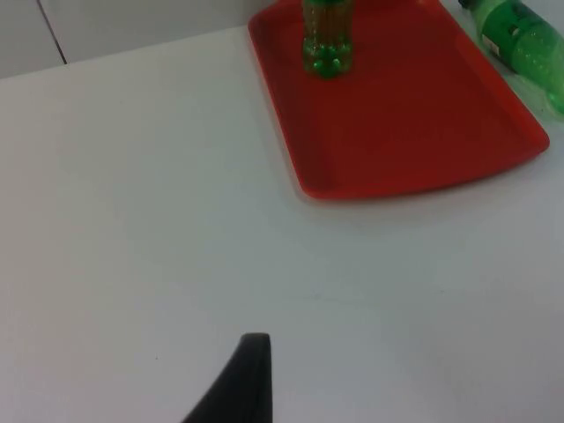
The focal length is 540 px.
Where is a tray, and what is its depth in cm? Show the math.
Pixel: (397, 115)
Edges: (277, 116), (487, 60)
Apparent size = √((487 - 277)² + (116 - 60)²) = 217 px
Actual size ≈ 25.9 cm
Distance from the camera = focal length × actual size / apparent size = 540 × 25.9 / 217 = 64.5 cm
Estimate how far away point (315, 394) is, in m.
0.407
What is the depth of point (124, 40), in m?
0.709
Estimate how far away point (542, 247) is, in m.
0.479
